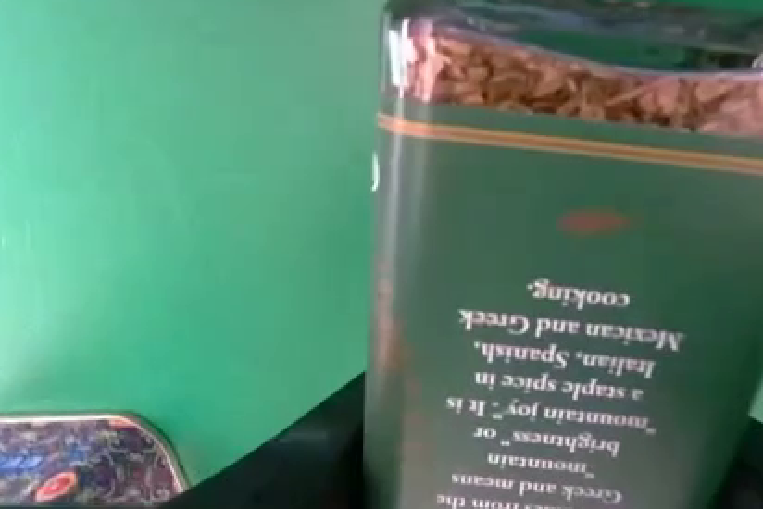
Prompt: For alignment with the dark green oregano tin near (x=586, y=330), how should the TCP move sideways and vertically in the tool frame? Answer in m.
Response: right: 0.004 metres; up: 0.032 metres

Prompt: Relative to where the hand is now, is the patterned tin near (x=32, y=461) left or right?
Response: left

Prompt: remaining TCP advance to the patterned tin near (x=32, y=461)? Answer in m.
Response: 0.016 metres

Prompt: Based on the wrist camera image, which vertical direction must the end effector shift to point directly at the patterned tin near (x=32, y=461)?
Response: down

